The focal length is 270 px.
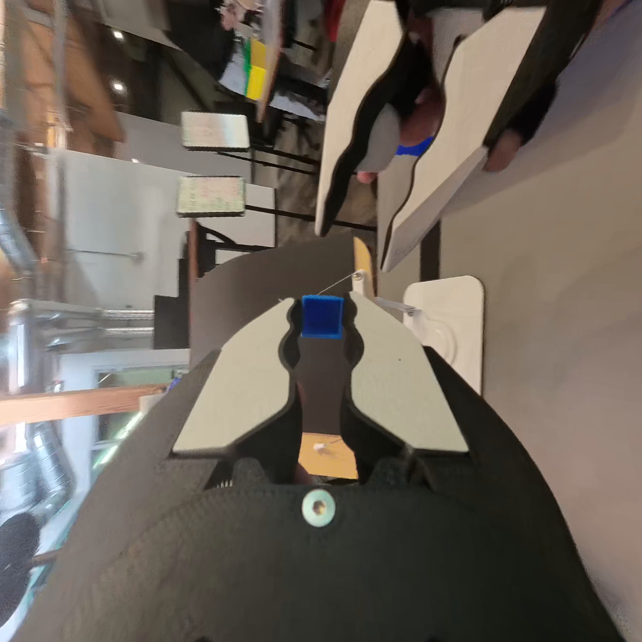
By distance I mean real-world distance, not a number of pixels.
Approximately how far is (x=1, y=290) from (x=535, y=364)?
4.497 m

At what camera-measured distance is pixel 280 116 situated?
2749 mm

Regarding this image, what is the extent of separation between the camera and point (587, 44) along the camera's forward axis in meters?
0.278

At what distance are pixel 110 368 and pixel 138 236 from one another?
1910 millimetres

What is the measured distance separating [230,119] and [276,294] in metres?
1.511

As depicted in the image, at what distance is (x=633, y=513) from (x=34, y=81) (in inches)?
241.86

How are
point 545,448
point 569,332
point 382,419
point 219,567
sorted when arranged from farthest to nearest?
point 545,448
point 569,332
point 382,419
point 219,567

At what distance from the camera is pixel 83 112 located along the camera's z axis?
483.8 cm

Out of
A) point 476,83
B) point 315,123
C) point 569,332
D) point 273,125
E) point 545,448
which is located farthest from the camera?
point 315,123

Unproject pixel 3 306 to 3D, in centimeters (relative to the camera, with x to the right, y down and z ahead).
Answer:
(-340.0, -15.9, 288.2)

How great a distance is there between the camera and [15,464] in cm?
216.1

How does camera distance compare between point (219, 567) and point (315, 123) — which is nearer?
point (219, 567)

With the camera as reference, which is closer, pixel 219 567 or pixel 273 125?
pixel 219 567

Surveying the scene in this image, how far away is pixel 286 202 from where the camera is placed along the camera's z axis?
419.7 centimetres

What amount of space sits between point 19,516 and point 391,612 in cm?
203.3

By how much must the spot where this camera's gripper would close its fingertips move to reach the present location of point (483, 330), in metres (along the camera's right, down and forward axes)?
(0.232, 0.024, 0.243)

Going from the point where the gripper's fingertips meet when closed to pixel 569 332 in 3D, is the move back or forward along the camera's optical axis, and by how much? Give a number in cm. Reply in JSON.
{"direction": "forward", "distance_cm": 15.0}

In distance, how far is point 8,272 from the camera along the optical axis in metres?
2.928

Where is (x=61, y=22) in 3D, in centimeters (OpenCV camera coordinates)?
(-325.0, -373.1, 336.8)

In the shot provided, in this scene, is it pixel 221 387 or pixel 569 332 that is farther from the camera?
pixel 569 332

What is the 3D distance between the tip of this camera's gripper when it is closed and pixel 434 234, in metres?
0.407

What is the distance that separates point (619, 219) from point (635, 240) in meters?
0.025

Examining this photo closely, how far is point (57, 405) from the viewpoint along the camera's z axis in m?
2.070

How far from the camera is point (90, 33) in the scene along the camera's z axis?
4.858 m

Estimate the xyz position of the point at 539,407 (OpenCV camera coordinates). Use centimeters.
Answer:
(25.9, 10.2, 32.0)

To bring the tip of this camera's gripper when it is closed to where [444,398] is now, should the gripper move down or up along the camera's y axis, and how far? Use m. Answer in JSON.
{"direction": "down", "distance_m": 0.032}

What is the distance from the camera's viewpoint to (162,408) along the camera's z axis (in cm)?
7.2
